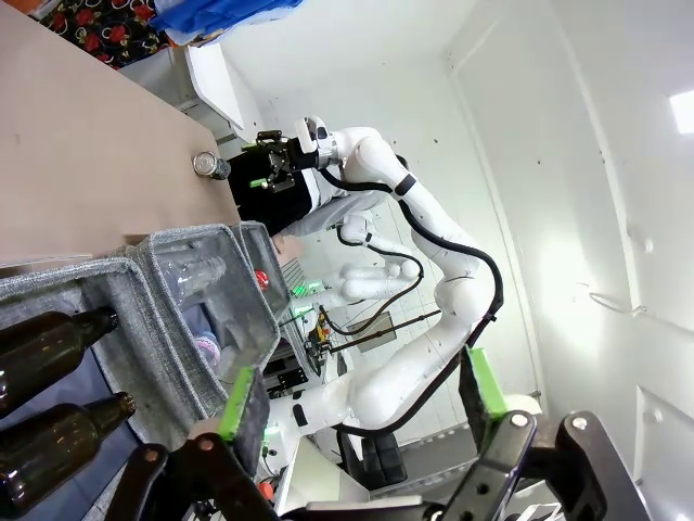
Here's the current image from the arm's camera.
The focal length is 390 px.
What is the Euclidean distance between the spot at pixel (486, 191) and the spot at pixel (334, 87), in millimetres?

About 1929 mm.

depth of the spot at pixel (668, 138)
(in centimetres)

About 166.3 cm.

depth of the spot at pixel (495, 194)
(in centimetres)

About 396.9 cm.

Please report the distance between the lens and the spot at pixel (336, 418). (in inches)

About 36.8 in.

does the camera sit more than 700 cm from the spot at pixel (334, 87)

No.

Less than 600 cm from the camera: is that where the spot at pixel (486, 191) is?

Yes.

